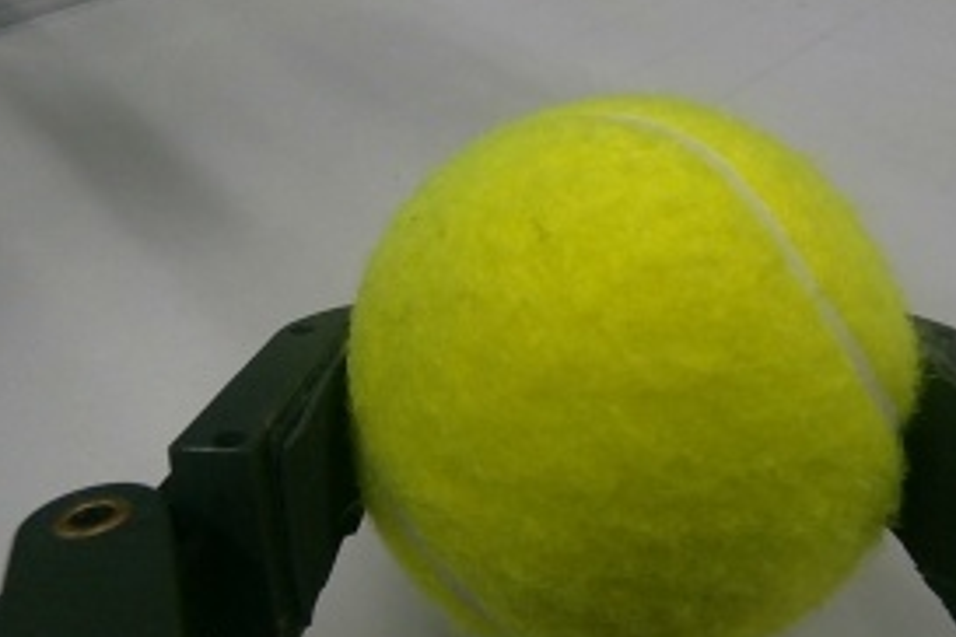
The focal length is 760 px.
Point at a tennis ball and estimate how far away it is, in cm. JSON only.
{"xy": [632, 355], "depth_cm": 5.8}
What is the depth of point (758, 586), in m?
0.065
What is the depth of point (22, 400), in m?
0.151
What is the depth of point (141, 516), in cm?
6.2
